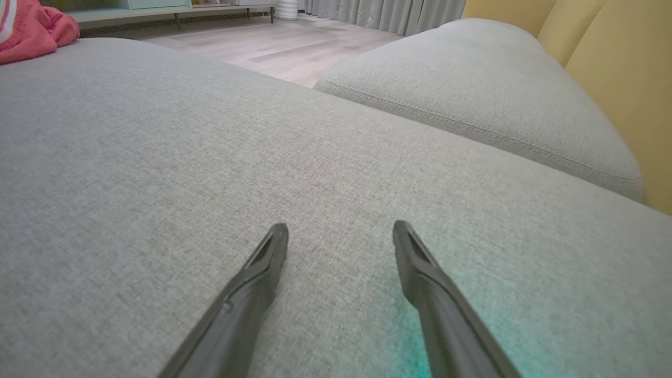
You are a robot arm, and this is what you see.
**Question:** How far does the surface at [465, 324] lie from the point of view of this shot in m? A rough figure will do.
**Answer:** 0.06 m

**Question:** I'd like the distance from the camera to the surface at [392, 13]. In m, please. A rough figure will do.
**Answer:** 3.07 m

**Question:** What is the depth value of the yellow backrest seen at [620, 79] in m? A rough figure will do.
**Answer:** 0.58 m

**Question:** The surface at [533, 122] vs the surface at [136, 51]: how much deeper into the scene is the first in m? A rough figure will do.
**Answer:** 0.08 m

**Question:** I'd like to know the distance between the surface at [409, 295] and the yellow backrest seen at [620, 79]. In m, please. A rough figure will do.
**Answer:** 0.89 m

